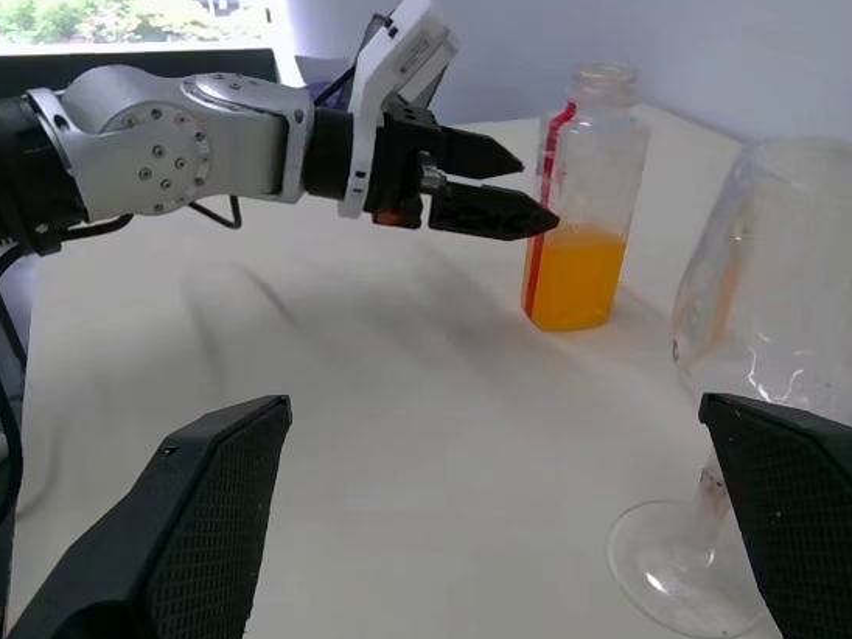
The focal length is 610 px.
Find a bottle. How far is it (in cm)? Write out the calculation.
Position in the image: (593, 146)
Edges: (557, 330), (610, 65)
Span in pixels = sqrt((610 - 557)**2 + (330 - 65)**2) = 270 px
Actual span ~ 15.2 cm
Distance = focal length * actual span / span in pixels = 610 * 15.2 / 270 = 34.3 cm
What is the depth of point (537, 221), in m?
0.343
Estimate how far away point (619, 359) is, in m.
0.358
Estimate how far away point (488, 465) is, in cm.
29.4
